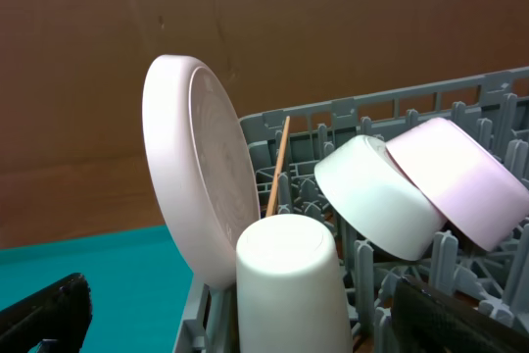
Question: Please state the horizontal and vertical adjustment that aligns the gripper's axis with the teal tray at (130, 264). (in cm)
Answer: Move the gripper 13.3 centimeters left and 18.5 centimeters down.

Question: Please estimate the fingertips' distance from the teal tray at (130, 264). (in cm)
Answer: I'd put it at 32.4 centimeters.

